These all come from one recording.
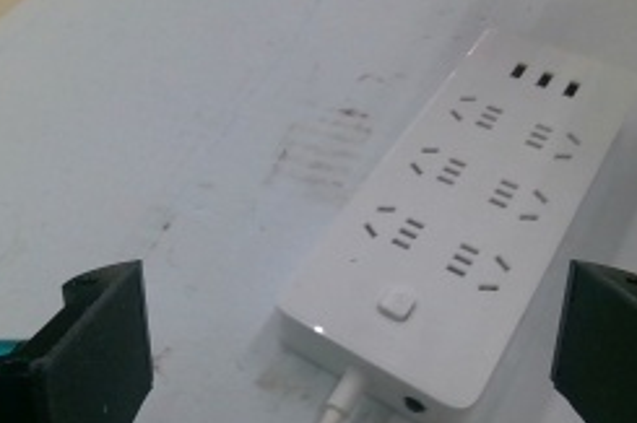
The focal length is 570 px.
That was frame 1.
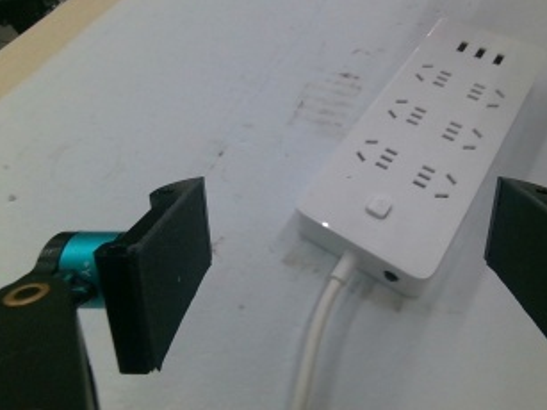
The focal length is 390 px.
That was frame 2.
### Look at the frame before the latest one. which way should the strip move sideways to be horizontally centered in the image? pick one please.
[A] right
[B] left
B

